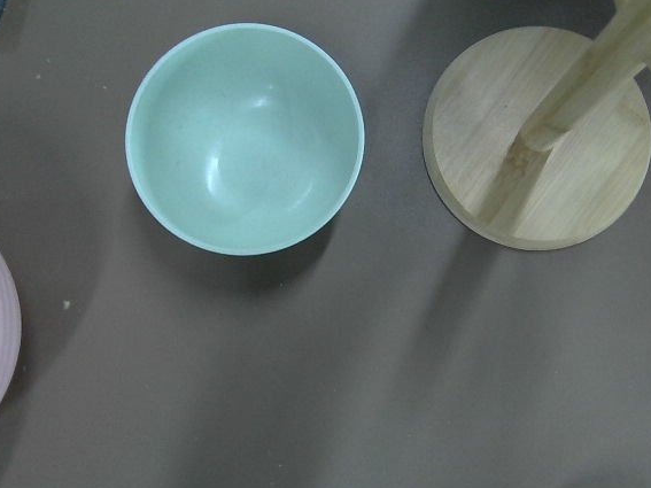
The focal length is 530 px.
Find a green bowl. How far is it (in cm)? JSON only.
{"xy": [246, 133], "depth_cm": 34.9}
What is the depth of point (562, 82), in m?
0.281
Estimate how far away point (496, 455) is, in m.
0.340
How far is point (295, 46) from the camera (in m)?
0.309
